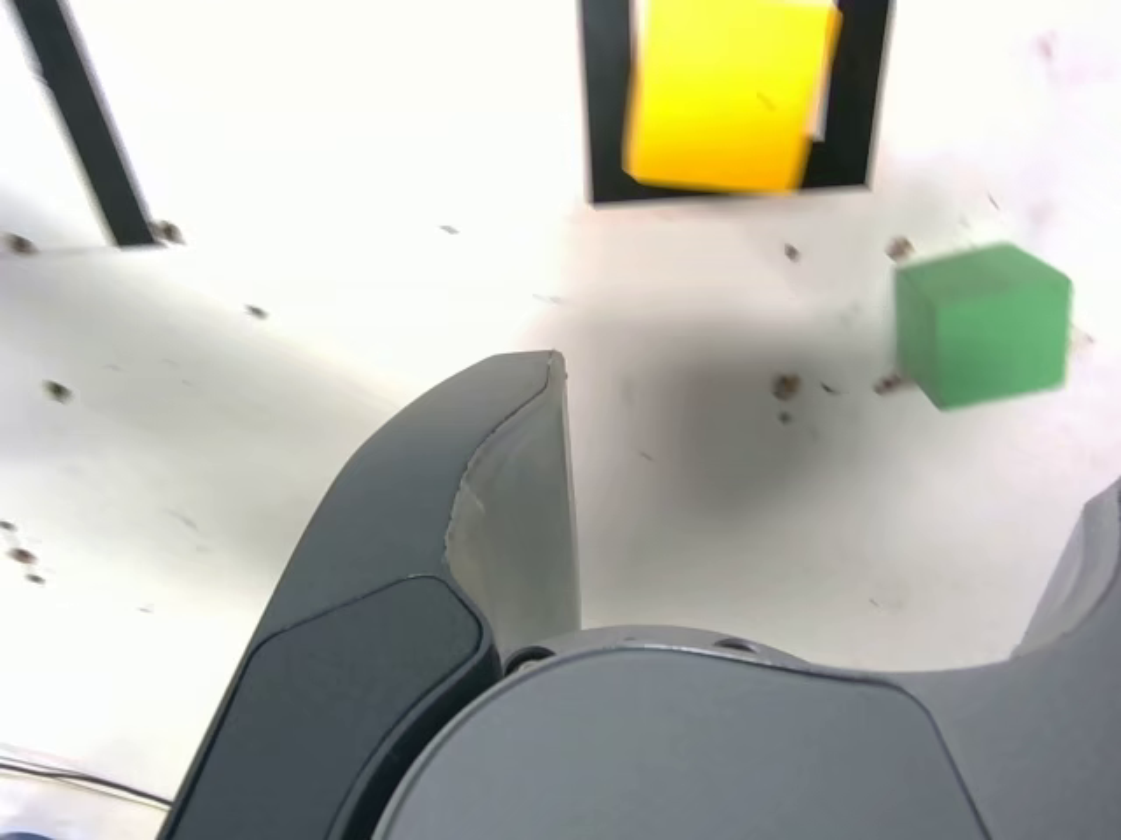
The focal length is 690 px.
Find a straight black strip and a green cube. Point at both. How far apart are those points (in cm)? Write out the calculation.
Straight black strip: pixel (53, 34), depth ≈ 23.1 cm
Green cube: pixel (983, 315), depth ≈ 21.5 cm
Gap across the image ≈ 32.2 cm
Depth gap = 23.1 - 21.5 = 1.6 cm
Distance = √(gap across the image² + depth gap²) = √(32.2² + 1.6²) = 32.2 cm
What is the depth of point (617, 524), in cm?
31.9
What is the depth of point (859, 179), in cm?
23.5
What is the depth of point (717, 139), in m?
0.159
